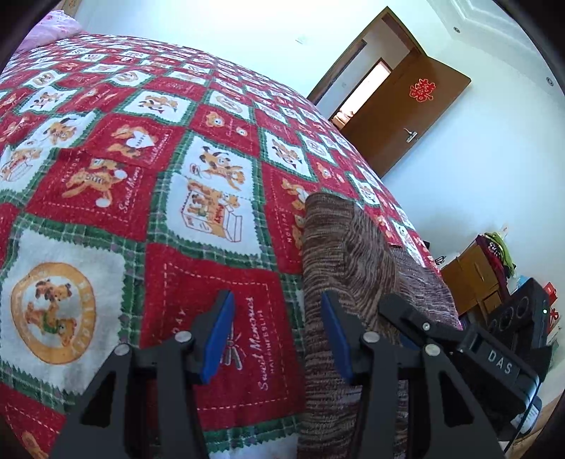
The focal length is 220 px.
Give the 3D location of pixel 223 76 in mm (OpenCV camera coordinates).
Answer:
(-147, -452, 457)

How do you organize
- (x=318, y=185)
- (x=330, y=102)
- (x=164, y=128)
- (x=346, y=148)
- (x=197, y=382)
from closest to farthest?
(x=197, y=382)
(x=164, y=128)
(x=318, y=185)
(x=346, y=148)
(x=330, y=102)

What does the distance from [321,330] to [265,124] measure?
32.6 cm

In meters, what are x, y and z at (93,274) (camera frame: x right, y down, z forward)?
(-0.090, 0.016, 0.077)

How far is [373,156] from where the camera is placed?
2.10 metres

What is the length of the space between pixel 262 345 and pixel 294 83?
7.536ft

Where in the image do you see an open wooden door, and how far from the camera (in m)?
(406, 117), 1.719 m

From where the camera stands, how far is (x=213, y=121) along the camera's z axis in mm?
236

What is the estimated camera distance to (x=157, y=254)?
10.6 cm

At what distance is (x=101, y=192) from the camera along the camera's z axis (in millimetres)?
103

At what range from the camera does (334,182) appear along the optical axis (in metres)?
0.33

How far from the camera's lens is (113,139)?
131 mm

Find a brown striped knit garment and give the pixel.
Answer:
[350,261]

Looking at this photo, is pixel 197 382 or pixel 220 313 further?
pixel 220 313

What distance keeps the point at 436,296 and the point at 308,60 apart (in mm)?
2235

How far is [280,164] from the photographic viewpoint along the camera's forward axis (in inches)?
10.44

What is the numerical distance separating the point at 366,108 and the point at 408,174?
3.551 feet

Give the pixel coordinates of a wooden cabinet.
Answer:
(473, 279)

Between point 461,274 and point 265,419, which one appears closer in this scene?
point 265,419

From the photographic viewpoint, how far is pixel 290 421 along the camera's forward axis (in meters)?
0.08
